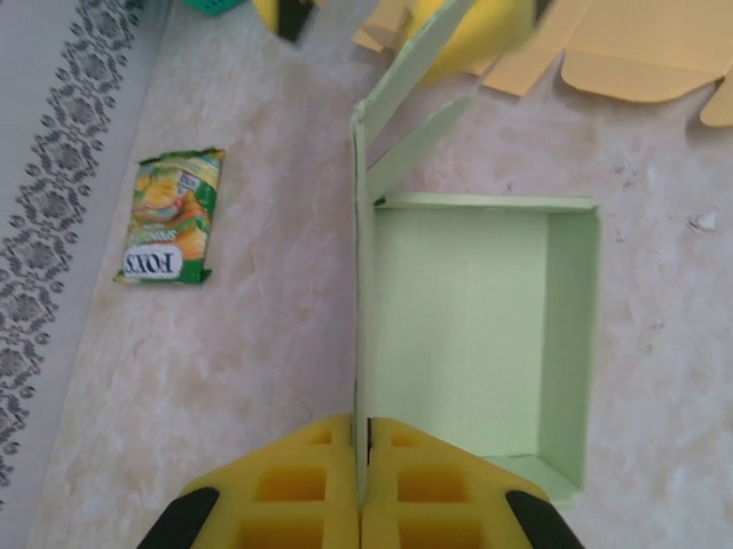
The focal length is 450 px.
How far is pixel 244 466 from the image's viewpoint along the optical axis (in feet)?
0.229

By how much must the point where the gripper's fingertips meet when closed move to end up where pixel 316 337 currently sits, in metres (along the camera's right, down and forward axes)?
(-0.035, 0.015, 0.276)

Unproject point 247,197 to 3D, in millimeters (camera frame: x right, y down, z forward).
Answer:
(-111, -81, 451)

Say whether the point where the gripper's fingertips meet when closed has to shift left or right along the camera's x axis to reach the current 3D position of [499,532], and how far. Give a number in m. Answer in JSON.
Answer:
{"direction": "right", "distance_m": 0.016}

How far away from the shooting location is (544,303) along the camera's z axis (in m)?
0.245

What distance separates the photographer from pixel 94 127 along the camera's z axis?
1.785 feet

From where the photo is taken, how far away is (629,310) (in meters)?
0.263

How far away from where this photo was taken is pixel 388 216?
0.230 meters

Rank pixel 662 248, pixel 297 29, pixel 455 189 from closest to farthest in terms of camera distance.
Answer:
pixel 297 29, pixel 662 248, pixel 455 189

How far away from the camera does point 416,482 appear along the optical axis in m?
0.071

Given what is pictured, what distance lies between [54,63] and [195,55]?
155 mm

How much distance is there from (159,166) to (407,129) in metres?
0.284

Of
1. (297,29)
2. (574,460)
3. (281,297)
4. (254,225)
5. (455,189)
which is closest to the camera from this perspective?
(297,29)

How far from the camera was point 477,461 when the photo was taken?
0.072m

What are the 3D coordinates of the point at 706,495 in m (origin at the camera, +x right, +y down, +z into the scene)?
(0.176, 0.111, 0.227)

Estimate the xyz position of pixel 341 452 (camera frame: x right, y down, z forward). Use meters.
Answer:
(-0.003, 0.029, 0.075)

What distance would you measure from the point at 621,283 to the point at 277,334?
0.263 meters

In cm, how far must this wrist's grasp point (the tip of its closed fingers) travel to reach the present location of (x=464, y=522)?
3.9

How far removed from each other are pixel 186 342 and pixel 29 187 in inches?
9.98

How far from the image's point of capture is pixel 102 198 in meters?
0.555

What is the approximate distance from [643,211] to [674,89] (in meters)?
0.077

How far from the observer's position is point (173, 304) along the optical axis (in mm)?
468

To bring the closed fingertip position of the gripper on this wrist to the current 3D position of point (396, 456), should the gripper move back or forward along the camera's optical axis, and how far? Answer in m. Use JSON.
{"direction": "back", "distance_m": 0.021}

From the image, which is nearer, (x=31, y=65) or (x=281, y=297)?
(x=281, y=297)

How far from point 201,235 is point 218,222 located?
26mm

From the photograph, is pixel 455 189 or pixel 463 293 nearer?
pixel 463 293

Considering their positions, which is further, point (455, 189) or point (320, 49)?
point (320, 49)
